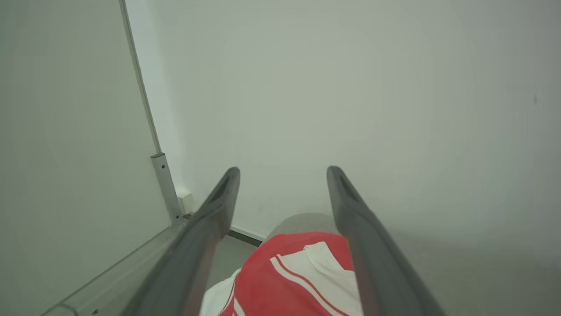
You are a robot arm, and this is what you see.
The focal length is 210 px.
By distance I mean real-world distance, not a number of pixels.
From the spot at <211, 47> to the spot at <153, 76> it is 25 cm.
From the spot at <175, 170> to the spot at <323, 19> it is 74 cm.
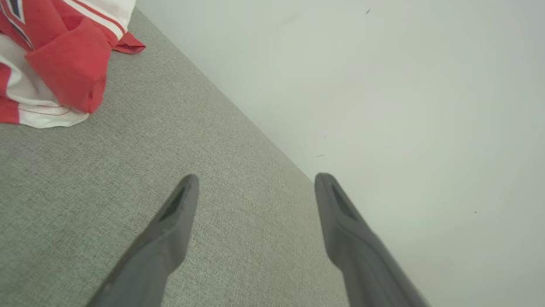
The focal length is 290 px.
From the spot at <277, 211> to the spot at <118, 30> it is 24 cm.
From the spot at <284, 172> to the spot at <204, 204> it is 20 cm.
